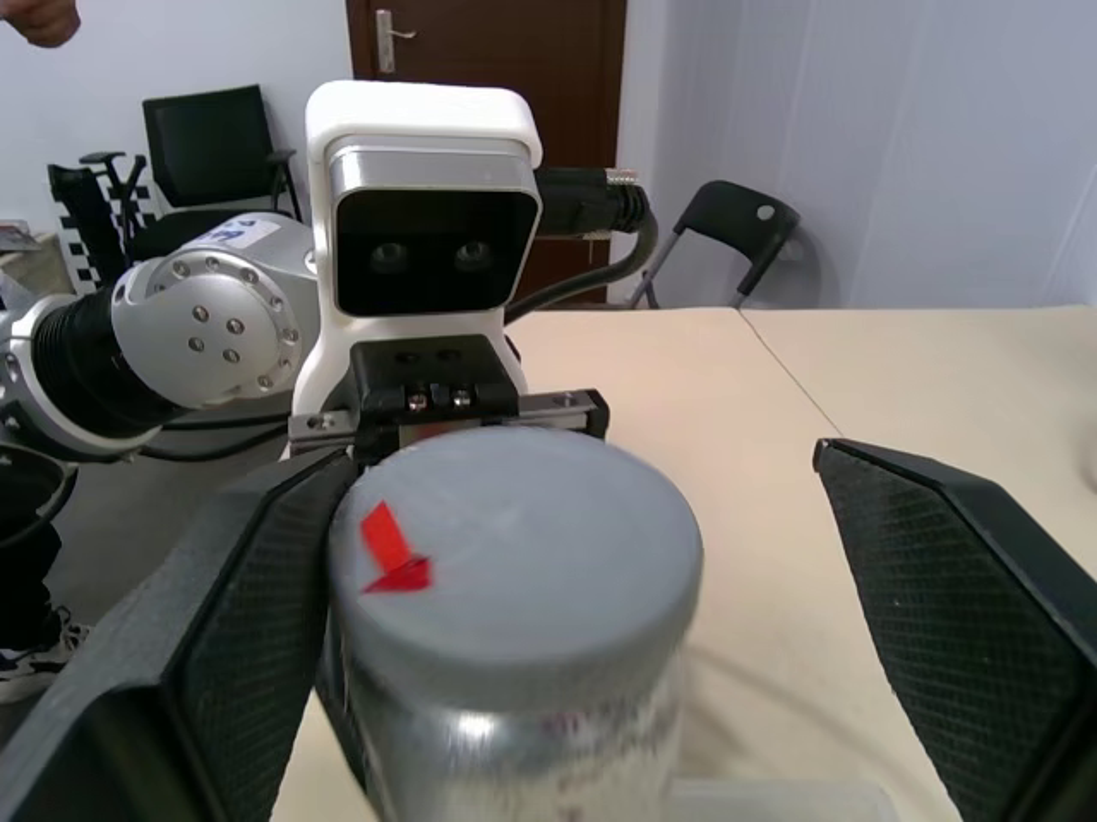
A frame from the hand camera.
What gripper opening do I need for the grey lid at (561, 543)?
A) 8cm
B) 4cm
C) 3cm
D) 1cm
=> B
